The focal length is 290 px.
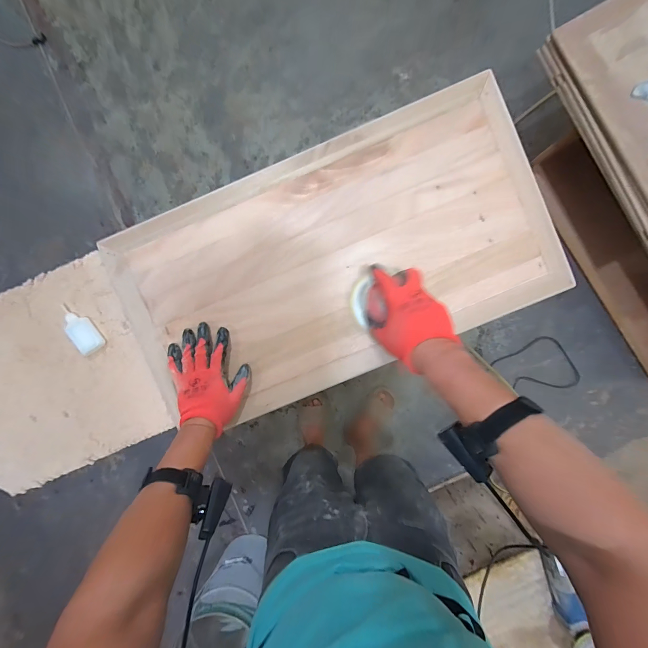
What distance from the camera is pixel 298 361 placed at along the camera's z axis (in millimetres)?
525

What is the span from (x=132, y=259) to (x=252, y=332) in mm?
251

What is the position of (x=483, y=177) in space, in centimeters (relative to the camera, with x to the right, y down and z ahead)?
(27.3, -25.2, 50.4)

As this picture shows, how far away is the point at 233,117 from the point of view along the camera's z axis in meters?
1.29

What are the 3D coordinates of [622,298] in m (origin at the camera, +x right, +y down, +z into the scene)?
(1.167, -0.100, 1.149)

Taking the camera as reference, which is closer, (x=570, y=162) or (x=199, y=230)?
(x=199, y=230)

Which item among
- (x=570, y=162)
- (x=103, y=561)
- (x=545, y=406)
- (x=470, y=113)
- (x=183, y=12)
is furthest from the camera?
(x=183, y=12)

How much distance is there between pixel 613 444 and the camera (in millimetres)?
1045

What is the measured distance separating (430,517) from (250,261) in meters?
0.58

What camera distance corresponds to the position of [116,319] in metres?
0.54

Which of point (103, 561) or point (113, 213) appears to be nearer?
point (103, 561)

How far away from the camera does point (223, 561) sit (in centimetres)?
117.6

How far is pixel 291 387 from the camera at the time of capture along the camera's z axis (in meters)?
0.53

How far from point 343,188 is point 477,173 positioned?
0.23 metres

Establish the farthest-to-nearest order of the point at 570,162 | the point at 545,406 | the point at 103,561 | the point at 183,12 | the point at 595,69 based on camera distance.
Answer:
1. the point at 183,12
2. the point at 545,406
3. the point at 570,162
4. the point at 595,69
5. the point at 103,561

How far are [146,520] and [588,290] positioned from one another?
1585mm

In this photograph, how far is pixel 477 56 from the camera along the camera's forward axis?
1206 millimetres

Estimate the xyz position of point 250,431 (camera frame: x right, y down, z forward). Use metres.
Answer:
(-0.325, 0.475, 1.299)

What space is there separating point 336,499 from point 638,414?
122.7 cm

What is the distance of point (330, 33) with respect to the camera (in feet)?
4.11

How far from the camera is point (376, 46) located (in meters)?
1.23

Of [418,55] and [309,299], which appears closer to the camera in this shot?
[309,299]

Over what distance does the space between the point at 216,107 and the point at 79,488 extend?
181.2cm
